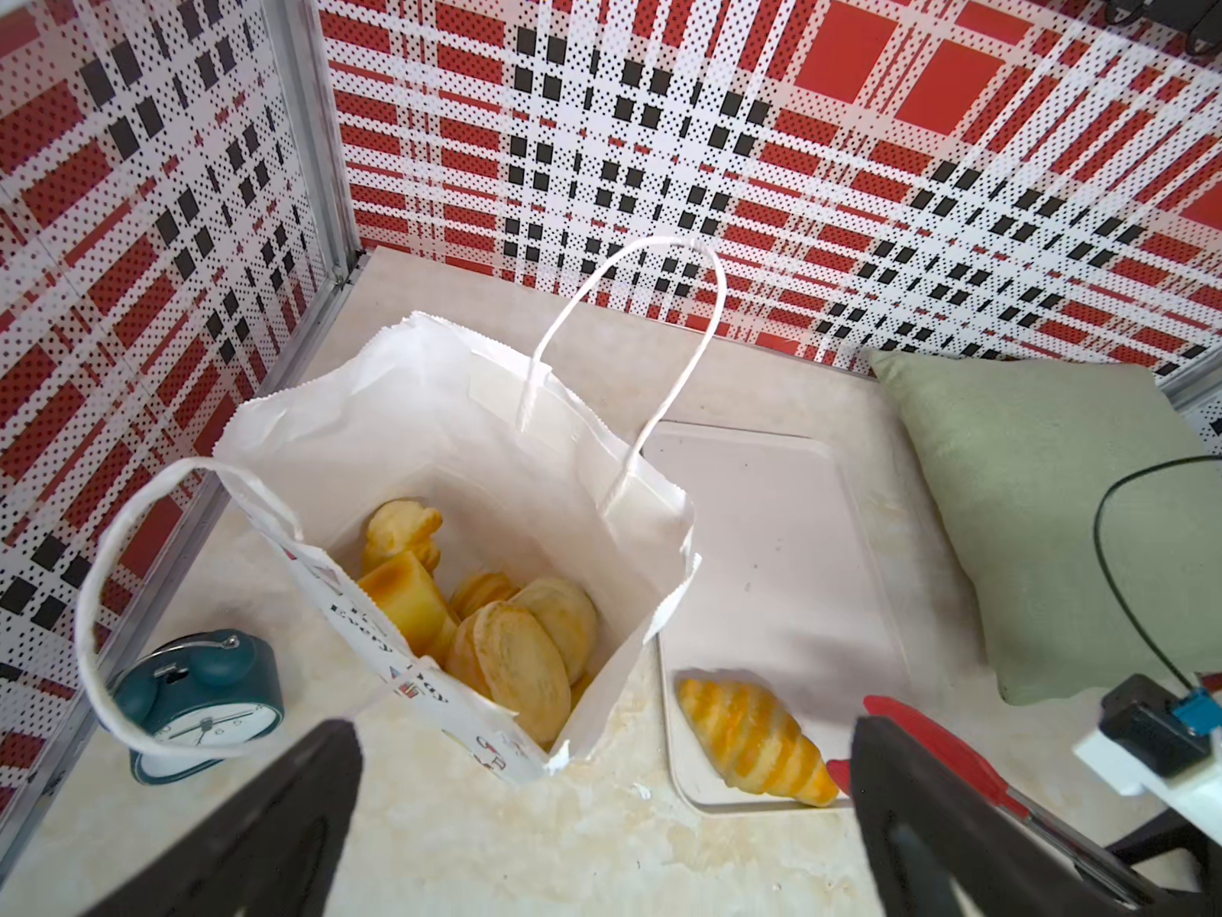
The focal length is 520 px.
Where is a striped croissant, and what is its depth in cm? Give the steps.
Location: (764, 756)
Opposite edges: (718, 771), (789, 715)
Span in the image = √((789 - 718)² + (771 - 715)²) = 90 px
Physical span ≈ 7.6 cm
Distance = focal length × physical span / span in the image = 520 × 7.6 / 90 = 43.9 cm
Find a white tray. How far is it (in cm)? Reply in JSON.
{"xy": [779, 619], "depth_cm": 53.8}
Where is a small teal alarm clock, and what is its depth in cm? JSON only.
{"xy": [204, 695], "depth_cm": 33.1}
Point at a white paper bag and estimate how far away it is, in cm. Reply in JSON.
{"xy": [443, 418], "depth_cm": 35.4}
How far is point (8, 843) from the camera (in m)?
0.37
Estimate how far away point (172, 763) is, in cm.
34.6
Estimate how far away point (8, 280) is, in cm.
30.6
